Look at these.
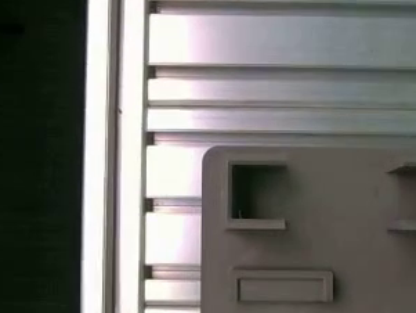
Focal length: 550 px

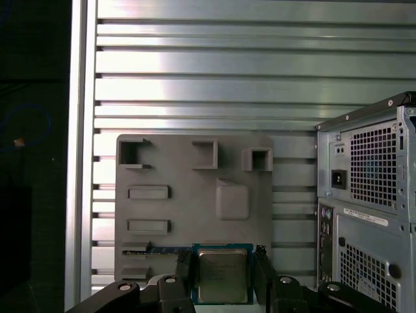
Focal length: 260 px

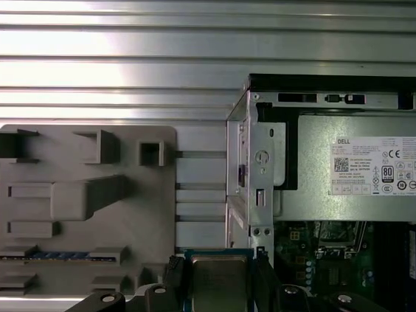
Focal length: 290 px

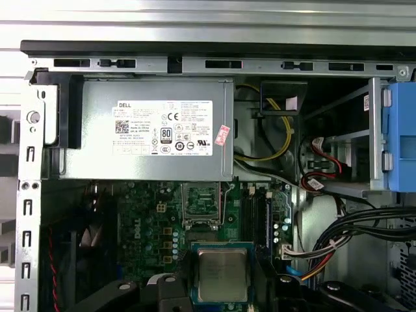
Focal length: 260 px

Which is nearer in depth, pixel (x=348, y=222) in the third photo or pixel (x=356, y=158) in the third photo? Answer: pixel (x=356, y=158) in the third photo
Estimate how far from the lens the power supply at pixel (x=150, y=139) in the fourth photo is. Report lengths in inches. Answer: 7.8
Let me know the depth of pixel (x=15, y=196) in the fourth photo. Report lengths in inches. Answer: 13.6
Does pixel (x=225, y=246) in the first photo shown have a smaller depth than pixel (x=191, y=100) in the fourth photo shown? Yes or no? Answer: No
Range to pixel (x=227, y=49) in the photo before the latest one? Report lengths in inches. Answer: 14.6
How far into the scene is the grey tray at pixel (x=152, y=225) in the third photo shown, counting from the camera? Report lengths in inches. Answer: 14.1
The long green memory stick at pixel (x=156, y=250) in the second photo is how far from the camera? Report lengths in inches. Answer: 13.5
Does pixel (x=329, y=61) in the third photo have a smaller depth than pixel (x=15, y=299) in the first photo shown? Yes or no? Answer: Yes
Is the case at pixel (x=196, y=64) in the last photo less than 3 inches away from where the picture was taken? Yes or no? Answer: No
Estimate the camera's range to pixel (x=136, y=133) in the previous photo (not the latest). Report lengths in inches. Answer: 14.2
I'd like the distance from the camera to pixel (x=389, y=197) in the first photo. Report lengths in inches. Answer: 12.2
